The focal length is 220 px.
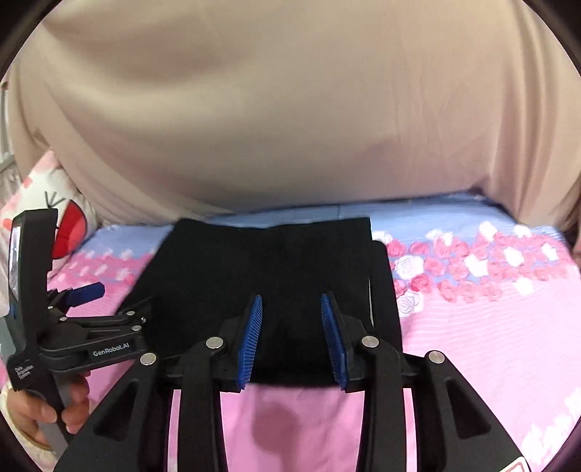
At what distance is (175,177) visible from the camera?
0.286m

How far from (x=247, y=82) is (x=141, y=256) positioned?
0.378 meters

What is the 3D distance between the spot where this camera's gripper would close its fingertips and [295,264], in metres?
0.095

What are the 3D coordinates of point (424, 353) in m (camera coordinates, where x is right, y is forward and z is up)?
(0.119, 0.159, -0.100)

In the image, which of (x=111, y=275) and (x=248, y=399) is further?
(x=111, y=275)

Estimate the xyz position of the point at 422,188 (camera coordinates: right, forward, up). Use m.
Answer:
(0.177, 0.262, 0.074)

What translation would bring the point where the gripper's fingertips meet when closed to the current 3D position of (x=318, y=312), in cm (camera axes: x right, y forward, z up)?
(2.0, 5.0, -2.1)

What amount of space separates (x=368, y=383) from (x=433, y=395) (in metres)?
0.023

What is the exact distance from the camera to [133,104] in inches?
7.08

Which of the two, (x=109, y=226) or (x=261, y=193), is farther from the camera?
(x=109, y=226)

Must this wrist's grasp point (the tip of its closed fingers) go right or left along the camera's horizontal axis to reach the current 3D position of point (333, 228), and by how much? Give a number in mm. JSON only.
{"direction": "right", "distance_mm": 43}

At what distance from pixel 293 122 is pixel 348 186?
0.113 m

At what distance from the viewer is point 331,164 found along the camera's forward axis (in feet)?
0.791

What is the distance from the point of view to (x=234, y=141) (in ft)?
0.729

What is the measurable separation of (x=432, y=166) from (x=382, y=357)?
0.802ft

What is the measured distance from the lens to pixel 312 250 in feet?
0.748

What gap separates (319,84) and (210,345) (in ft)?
0.687

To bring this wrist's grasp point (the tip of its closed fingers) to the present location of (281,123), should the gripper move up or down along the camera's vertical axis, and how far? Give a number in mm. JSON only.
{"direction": "up", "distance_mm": 156}

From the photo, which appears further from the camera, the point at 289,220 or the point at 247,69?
the point at 289,220

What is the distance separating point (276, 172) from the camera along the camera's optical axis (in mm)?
260

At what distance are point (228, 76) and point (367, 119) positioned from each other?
0.141 meters

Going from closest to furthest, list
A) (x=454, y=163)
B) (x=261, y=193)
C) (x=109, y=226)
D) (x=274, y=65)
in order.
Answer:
(x=274, y=65) → (x=454, y=163) → (x=261, y=193) → (x=109, y=226)

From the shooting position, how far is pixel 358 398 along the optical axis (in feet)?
0.474

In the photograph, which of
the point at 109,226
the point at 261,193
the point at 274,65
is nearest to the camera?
the point at 274,65

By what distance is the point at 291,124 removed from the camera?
0.200m

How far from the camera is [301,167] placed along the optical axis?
0.250 metres

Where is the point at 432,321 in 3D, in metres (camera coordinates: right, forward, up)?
(0.137, 0.180, -0.078)
